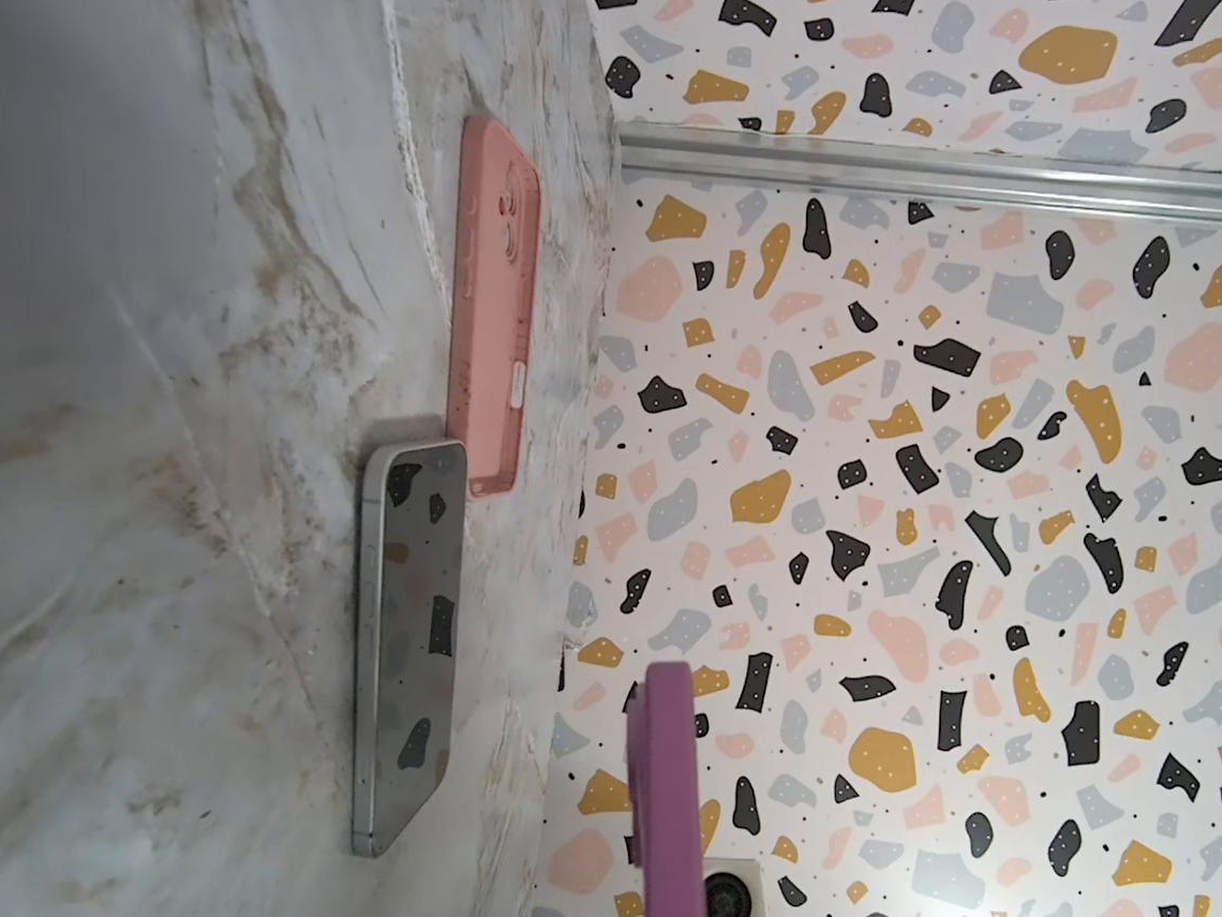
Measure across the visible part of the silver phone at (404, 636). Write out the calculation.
Real size ≈ 14.5 cm
Endpoints: (390, 845), (417, 442)
Size in the image = √((417 - 390)² + (845 - 442)²) = 404 px
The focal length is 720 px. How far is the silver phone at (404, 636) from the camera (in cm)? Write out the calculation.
Depth = focal length × real size / size in the image = 720 × 14.5 / 404 = 25.8 cm
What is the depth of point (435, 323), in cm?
29.0
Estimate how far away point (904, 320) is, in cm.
66.2
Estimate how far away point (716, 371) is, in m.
0.664
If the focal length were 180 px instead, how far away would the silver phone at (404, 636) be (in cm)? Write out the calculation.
Depth = focal length × real size / size in the image = 180 × 14.5 / 404 = 6.5 cm
